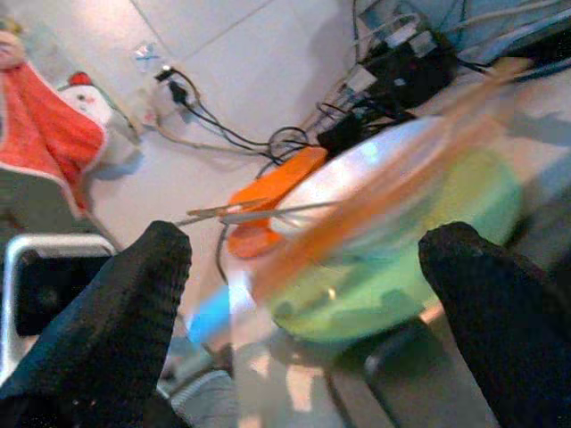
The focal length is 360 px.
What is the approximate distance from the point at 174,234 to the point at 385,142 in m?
0.265

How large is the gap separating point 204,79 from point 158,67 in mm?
99

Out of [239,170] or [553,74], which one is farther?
[239,170]

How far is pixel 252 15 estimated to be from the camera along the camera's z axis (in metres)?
0.769

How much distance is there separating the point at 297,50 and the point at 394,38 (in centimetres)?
23.8

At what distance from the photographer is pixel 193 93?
0.778 metres

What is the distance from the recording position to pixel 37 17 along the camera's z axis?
0.710m

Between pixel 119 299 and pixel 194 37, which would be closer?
pixel 119 299

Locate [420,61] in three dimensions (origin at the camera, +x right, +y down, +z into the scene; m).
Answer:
(0.240, -0.254, 0.619)

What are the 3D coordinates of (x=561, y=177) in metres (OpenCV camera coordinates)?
(0.186, -0.020, 0.235)

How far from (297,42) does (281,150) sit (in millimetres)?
241

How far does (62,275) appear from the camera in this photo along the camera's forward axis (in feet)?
0.571

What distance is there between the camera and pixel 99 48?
29.04 inches

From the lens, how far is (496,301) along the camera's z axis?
7.1 cm

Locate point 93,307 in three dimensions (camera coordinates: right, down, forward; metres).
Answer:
(-0.034, 0.018, 0.063)

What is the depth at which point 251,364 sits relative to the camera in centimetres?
26.8

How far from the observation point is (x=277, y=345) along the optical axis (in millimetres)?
267

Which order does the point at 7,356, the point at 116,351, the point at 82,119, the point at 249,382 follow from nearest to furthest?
1. the point at 116,351
2. the point at 7,356
3. the point at 249,382
4. the point at 82,119

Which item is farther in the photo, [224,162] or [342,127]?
[224,162]

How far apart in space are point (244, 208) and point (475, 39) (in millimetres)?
458

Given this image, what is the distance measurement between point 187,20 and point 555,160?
73.4 centimetres

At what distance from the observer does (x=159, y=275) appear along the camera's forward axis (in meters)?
0.078

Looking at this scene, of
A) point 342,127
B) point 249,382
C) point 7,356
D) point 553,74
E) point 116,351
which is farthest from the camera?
point 342,127
